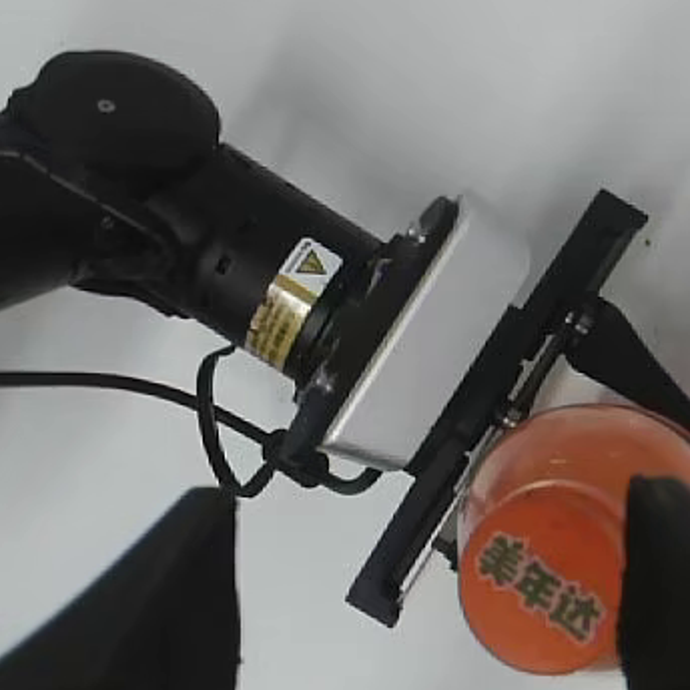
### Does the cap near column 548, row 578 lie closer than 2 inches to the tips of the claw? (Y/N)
N.

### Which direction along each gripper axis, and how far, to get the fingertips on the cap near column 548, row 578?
Right: 1.0 inches / down: 2.0 inches / forward: 2.4 inches.

